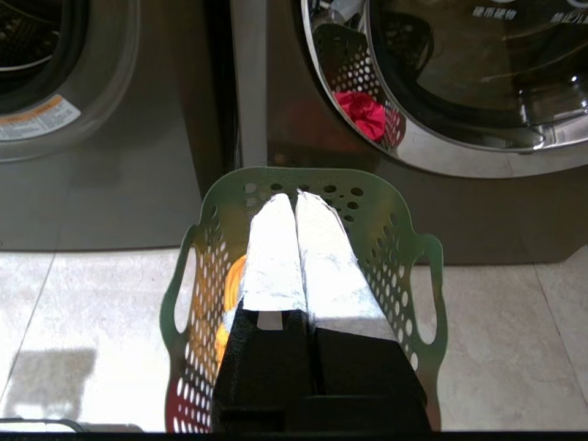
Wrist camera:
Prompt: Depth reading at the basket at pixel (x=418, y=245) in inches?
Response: 18.8 in.

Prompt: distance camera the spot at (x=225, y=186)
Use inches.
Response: 21.3 in.

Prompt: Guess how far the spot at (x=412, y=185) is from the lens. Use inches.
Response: 24.1 in.

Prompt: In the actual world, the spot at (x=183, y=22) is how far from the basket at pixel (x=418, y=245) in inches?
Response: 14.7 in.

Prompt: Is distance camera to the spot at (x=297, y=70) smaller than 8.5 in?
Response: No.

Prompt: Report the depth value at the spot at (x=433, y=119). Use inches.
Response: 19.5 in.

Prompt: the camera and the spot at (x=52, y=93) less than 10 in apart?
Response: No.

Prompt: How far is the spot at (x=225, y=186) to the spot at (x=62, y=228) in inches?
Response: 15.2 in.

